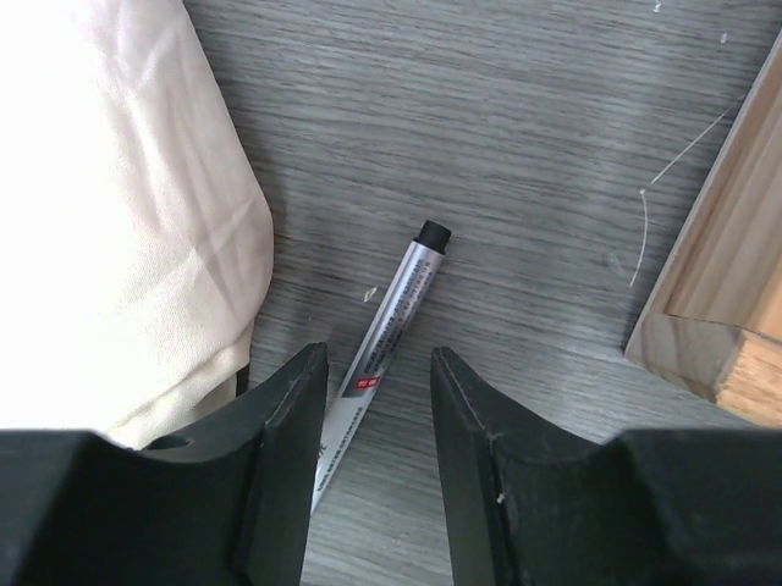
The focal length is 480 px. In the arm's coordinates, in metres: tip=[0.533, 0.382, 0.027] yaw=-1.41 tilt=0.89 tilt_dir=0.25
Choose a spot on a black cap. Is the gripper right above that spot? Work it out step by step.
Black cap: pixel (435, 235)
Spot straight below the gripper: (377, 355)
Error right in the image: about 0.018 m
Error up in the image: about 0.037 m
Image right, in the arm's axes = (cos(yaw), sin(yaw)) = (cos(-1.41), sin(-1.41)) = (0.160, -0.987)
Image up, in the arm's axes = (-sin(yaw), cos(yaw)) = (0.987, 0.160)
Move = error right * image right + error up * image up = 0.018 * (0.160, -0.987) + 0.037 * (0.987, 0.160) = (0.039, -0.012) m
Target = tip + move = (0.533, 0.382) + (0.039, -0.012) = (0.572, 0.370) m
Distance to move = sqrt(0.039^2 + (-0.012)^2) = 0.041 m
Lined up (within 0.02 m)? 0.041 >= 0.02, so no
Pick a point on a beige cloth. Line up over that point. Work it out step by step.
Beige cloth: pixel (137, 231)
Spot straight below the gripper: (377, 355)
Error right in the image: about -0.047 m
Error up in the image: about 0.033 m
Image right, in the arm's axes = (cos(yaw), sin(yaw)) = (cos(-1.41), sin(-1.41)) = (0.160, -0.987)
Image up, in the arm's axes = (-sin(yaw), cos(yaw)) = (0.987, 0.160)
Move = error right * image right + error up * image up = -0.047 * (0.160, -0.987) + 0.033 * (0.987, 0.160) = (0.025, 0.052) m
Target = tip + move = (0.533, 0.382) + (0.025, 0.052) = (0.558, 0.434) m
Distance to move = sqrt(0.025^2 + 0.052^2) = 0.058 m
Lined up to begin with (within 0.02 m)? 0.058 >= 0.02, so no
